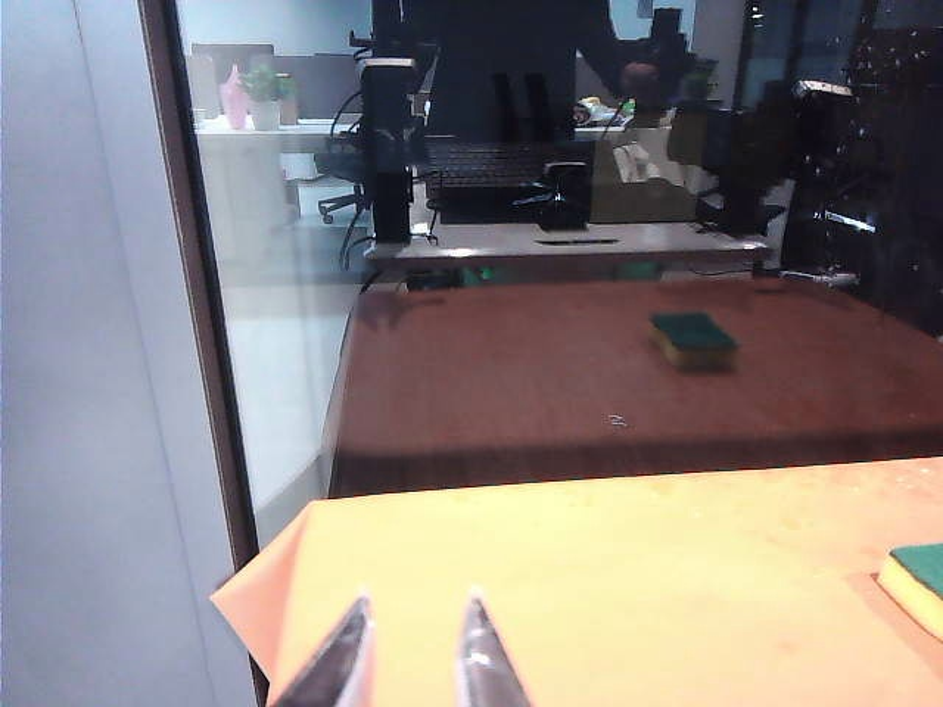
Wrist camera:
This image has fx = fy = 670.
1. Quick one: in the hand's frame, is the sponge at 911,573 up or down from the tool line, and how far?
221 mm down
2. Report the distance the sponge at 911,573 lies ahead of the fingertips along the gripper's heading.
218 mm
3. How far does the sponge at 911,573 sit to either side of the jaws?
256 mm right
